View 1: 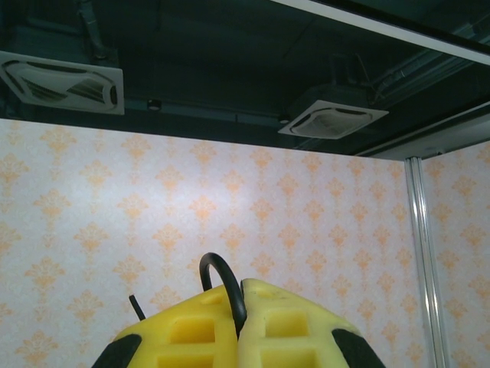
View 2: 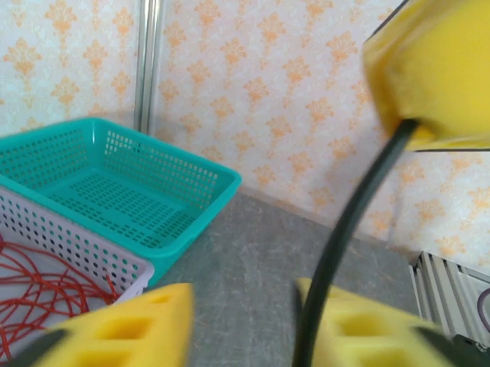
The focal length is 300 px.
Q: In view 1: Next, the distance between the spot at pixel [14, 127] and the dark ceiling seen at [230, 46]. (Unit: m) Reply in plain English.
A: The distance of the spot at pixel [14, 127] from the dark ceiling seen at [230, 46] is about 2.72 metres.
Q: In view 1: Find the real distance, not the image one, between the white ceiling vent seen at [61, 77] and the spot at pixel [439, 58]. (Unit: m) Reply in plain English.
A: The estimated distance from the spot at pixel [439, 58] to the white ceiling vent seen at [61, 77] is 3.24 metres.
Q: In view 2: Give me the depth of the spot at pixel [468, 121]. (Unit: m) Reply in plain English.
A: Seen from the camera, the spot at pixel [468, 121] lies at a depth of 0.05 metres.
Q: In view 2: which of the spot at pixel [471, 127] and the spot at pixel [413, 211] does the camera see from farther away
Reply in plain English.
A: Comparing the spot at pixel [471, 127] with the spot at pixel [413, 211], the object at greater depth is the spot at pixel [413, 211].
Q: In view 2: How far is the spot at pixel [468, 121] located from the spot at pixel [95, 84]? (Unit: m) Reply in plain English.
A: Taking depth into account, the spot at pixel [468, 121] and the spot at pixel [95, 84] are 0.67 metres apart.
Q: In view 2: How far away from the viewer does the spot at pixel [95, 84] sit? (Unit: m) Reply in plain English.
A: The spot at pixel [95, 84] is at a depth of 0.60 metres.
